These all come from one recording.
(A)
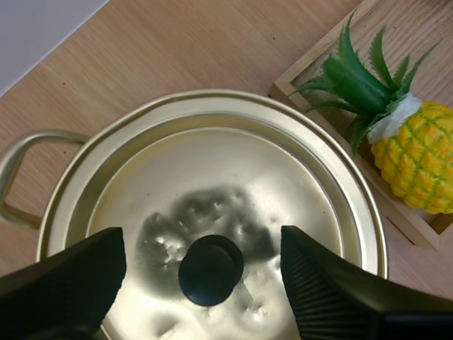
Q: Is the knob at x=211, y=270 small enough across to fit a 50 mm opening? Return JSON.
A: {"estimate": true}
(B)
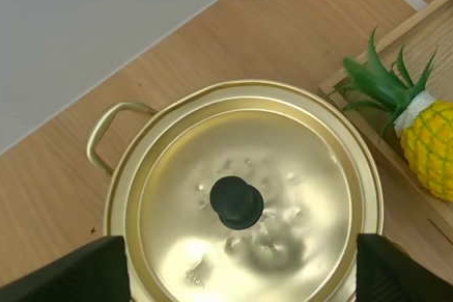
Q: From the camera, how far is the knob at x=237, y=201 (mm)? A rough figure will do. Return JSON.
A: {"estimate_mm": 218}
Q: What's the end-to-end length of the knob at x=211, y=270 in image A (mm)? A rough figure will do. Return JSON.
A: {"estimate_mm": 33}
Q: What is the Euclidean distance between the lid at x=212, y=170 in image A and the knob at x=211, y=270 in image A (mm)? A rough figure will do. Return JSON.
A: {"estimate_mm": 50}
